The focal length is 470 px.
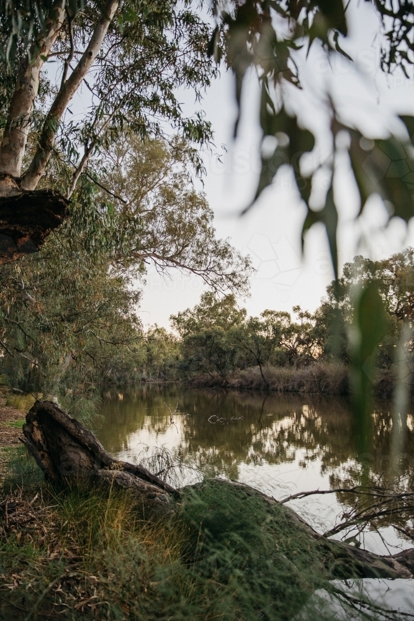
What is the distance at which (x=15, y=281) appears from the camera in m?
4.66

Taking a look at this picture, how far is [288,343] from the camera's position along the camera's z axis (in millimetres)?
2713

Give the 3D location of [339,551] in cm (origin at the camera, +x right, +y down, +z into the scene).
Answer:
(58, 106, 209)

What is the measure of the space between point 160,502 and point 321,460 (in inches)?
158

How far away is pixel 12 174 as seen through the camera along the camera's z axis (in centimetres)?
246

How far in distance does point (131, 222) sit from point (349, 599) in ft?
12.9

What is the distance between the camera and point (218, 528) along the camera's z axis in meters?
2.09

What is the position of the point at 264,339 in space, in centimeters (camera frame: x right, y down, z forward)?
(186, 94, 1544)

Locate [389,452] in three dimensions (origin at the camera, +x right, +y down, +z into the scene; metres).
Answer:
(2.19, 1.70, 5.69)

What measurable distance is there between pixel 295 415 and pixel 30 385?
6.79m

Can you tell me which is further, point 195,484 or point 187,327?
point 187,327

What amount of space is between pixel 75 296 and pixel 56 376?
267 cm

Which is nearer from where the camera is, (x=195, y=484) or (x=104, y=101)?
(x=195, y=484)

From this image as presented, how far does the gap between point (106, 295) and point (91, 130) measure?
130 inches

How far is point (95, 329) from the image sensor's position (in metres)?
6.62

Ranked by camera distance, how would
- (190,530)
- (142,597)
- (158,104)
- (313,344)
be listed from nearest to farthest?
(313,344)
(142,597)
(190,530)
(158,104)

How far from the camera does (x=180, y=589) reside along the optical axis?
156cm

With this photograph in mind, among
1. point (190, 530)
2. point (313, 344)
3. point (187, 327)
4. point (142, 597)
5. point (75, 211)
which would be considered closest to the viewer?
point (313, 344)

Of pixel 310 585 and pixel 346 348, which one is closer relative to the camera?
pixel 346 348

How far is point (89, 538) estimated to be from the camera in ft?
6.34

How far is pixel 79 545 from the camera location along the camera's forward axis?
1.94m

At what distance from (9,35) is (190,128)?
10.2ft

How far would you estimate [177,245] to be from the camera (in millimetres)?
8648
